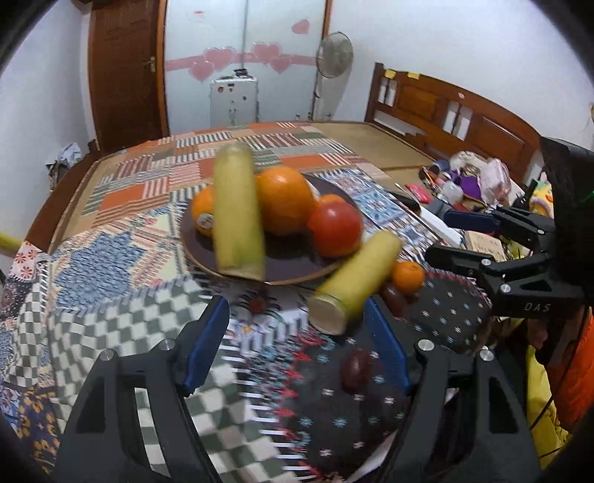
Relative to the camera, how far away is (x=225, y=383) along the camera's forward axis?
0.127 m

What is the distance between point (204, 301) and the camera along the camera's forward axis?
0.177m

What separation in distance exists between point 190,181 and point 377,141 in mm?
1037

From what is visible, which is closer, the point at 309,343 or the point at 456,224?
the point at 309,343

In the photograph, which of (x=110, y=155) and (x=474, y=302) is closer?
(x=474, y=302)

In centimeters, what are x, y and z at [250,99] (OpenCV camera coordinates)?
(-35.0, -104.7, 145.4)

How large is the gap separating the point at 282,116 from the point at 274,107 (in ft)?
0.440

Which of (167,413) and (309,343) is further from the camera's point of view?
(309,343)

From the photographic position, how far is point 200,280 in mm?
193

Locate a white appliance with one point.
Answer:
(233, 100)

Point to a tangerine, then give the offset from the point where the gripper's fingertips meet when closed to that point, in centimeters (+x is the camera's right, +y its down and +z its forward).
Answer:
(407, 277), offset (9.7, -0.1, 5.2)

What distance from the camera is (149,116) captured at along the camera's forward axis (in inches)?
71.85

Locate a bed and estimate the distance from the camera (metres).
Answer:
(371, 134), 1.299 metres

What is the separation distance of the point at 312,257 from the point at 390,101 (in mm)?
1611

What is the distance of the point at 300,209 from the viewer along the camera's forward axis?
19.1cm

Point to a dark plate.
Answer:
[297, 268]

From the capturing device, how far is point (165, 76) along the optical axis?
1.292m

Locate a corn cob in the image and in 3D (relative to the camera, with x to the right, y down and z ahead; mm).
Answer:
(356,282), at (44, 32, 162)

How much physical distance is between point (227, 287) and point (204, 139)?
3.391 ft

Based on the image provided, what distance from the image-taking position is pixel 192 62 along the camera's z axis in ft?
4.327

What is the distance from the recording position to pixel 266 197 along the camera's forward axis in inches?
7.28

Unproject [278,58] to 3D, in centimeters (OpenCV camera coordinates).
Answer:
(-16.9, -165.1, 159.3)

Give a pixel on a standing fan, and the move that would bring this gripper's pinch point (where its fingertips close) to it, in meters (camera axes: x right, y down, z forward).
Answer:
(334, 56), offset (0.285, -1.439, 1.188)
